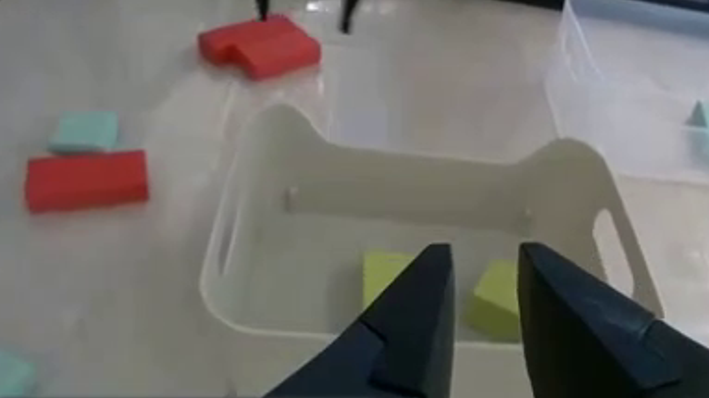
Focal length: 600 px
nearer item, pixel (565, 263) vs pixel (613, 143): Pixel (565, 263).
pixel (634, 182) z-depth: 43.0 cm.
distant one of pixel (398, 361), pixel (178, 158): Pixel (178, 158).
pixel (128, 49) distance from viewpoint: 47.4 cm.
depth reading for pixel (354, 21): 54.6 cm.
